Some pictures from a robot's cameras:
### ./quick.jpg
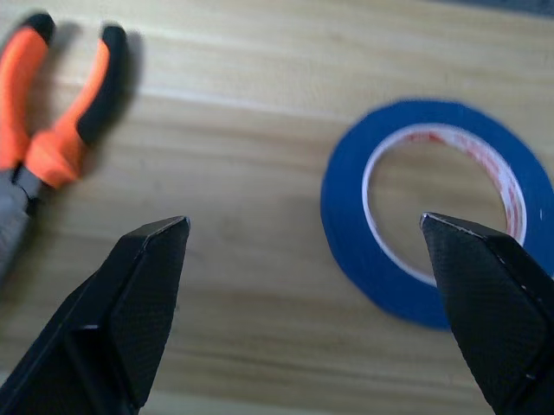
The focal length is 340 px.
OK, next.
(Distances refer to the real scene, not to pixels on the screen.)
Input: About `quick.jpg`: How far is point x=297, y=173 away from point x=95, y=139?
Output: 10.1cm
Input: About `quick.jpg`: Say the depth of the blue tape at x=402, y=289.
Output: 15.1cm
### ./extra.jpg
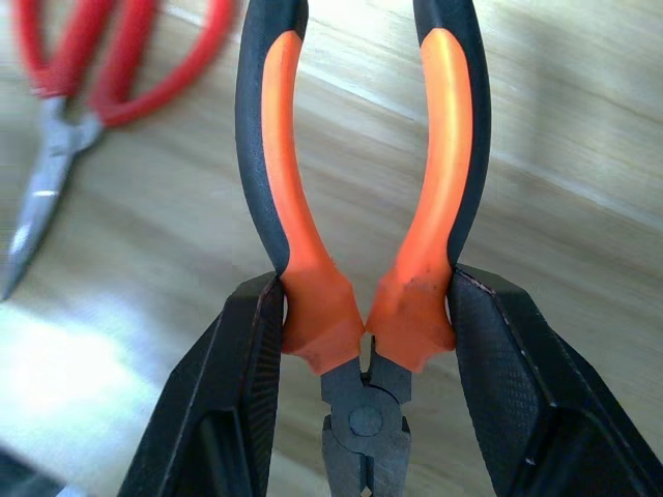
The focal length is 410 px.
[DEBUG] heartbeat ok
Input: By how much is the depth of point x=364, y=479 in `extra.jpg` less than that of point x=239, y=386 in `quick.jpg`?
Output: 4.0cm
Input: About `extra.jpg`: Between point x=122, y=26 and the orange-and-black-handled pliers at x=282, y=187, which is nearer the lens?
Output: The orange-and-black-handled pliers at x=282, y=187
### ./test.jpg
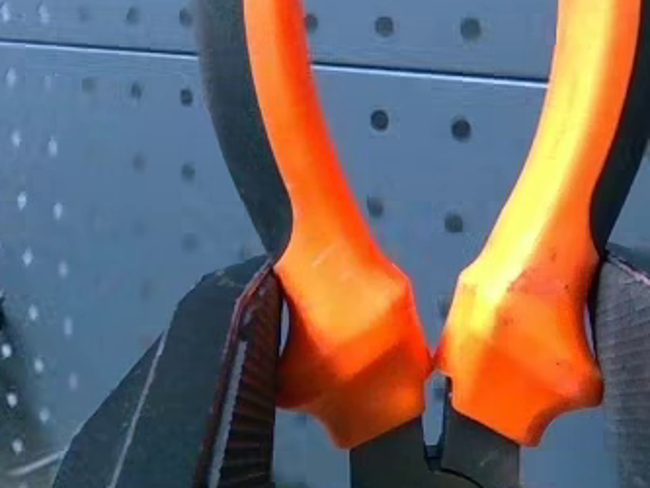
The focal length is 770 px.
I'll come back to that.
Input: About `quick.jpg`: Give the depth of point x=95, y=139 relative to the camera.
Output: 16.8cm
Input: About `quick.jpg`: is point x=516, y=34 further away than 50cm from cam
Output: No
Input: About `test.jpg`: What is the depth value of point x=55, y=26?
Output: 27.8cm
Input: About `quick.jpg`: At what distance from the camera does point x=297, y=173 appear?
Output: 17.3cm
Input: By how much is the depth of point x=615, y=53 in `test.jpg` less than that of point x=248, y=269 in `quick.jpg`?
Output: 7.4cm
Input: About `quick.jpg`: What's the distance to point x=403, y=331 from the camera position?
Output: 15.5cm
